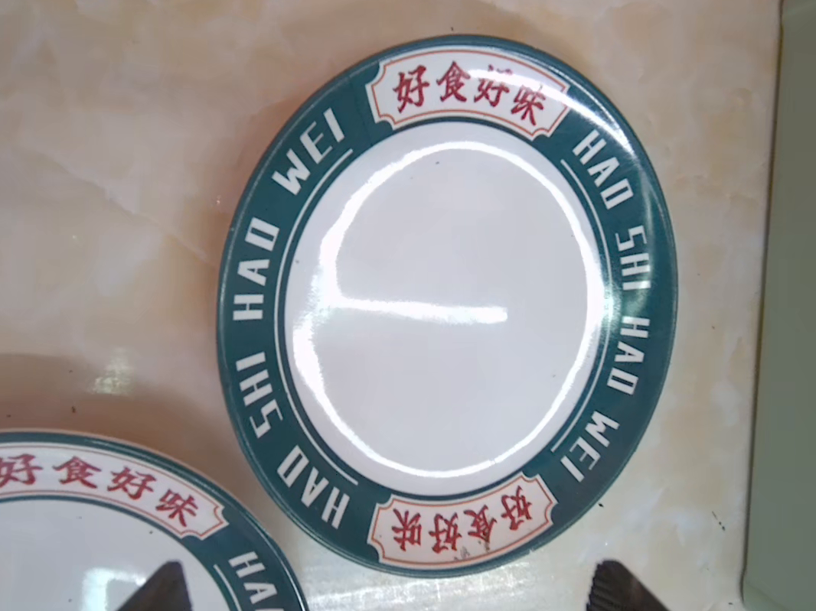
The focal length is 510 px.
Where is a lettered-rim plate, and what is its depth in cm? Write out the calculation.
Pixel: (426, 86)
Edges: (447, 37), (447, 574)
Span in pixels = 574 - 37 = 537 px
Real span ~ 18.0 cm
Distance = focal length * real span / span in pixels = 510 * 18.0 / 537 = 17.1 cm
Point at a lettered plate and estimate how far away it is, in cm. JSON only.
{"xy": [452, 284], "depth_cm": 19.9}
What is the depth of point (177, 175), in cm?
16.5
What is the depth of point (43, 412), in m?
0.160
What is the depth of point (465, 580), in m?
0.216
